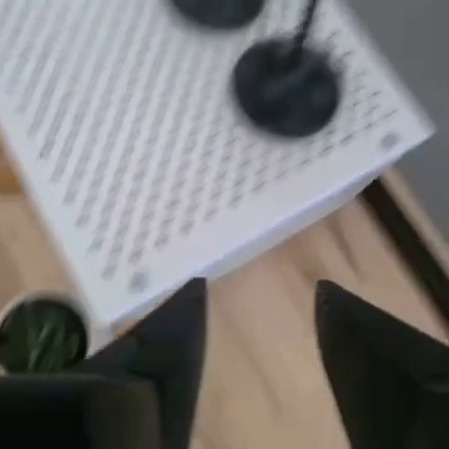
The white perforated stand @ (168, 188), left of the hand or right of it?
Left.

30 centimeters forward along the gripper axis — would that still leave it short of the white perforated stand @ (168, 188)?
Nope.

